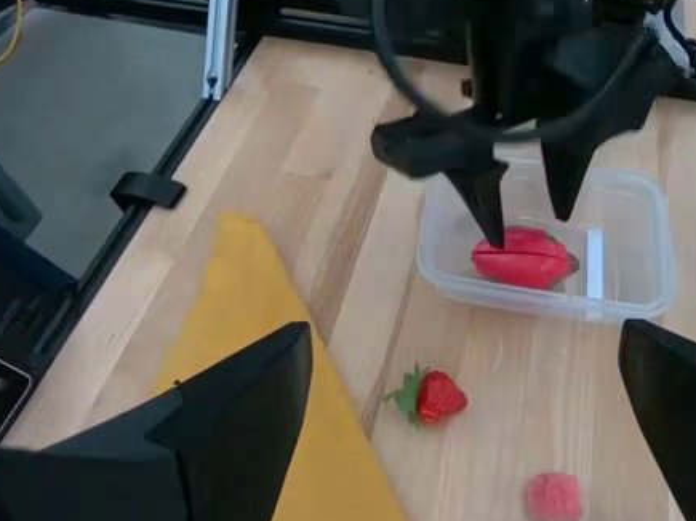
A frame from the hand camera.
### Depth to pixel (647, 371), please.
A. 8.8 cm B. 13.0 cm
A. 8.8 cm

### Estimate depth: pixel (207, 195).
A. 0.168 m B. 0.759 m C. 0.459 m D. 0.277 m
C. 0.459 m

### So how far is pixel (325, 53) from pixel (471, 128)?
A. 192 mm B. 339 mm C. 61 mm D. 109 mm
B. 339 mm

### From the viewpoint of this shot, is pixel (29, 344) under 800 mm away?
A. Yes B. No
A. Yes

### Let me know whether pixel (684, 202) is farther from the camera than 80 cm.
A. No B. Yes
A. No

